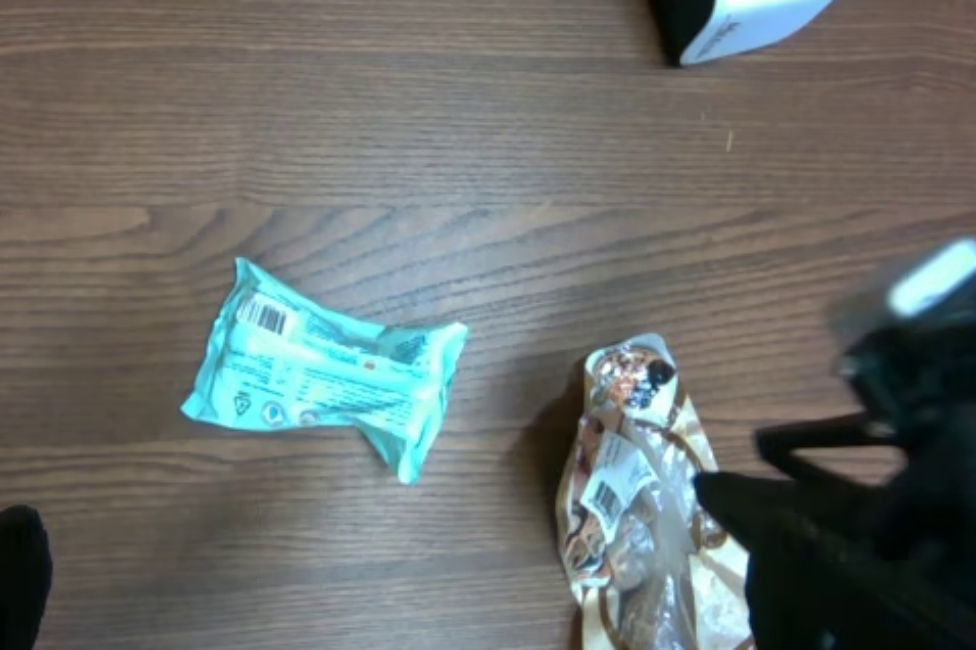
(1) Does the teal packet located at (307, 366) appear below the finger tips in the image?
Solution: no
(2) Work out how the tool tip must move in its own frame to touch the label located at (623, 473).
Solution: right: 4.8 inches; down: 6.1 inches; forward: 7.9 inches
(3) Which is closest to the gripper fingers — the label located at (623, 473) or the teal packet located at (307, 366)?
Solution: teal packet
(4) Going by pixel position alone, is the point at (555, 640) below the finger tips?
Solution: yes
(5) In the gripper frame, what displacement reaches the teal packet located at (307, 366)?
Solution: left: 1.6 inches; down: 3.8 inches; forward: 8.3 inches
